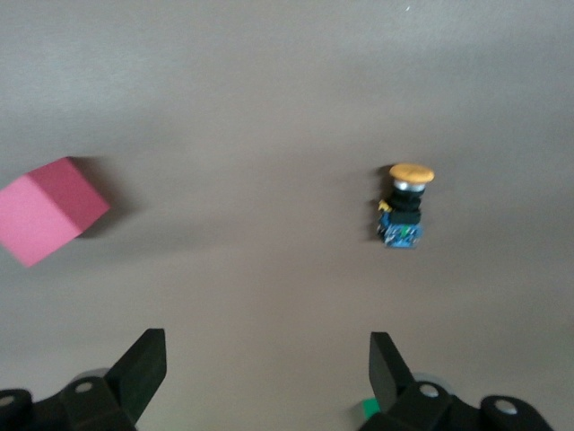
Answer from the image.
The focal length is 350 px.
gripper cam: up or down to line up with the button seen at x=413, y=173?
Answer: up
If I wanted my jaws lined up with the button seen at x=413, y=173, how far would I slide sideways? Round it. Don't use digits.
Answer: twelve centimetres right
